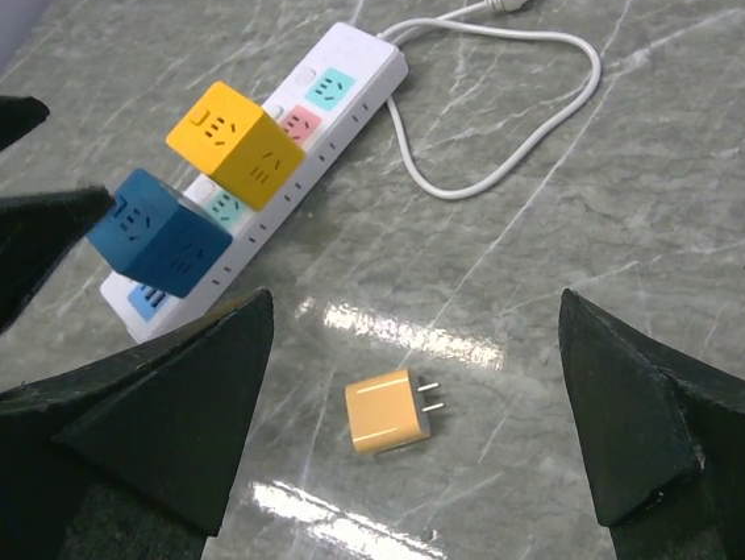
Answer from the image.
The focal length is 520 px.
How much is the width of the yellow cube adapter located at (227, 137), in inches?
approx. 2.2 inches
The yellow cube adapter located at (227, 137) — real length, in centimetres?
approx. 8.0 centimetres
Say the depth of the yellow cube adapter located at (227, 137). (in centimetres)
approx. 34.9 centimetres
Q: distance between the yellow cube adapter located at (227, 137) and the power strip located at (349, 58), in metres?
approx. 0.132 metres
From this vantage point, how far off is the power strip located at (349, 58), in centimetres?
approx. 42.7 centimetres
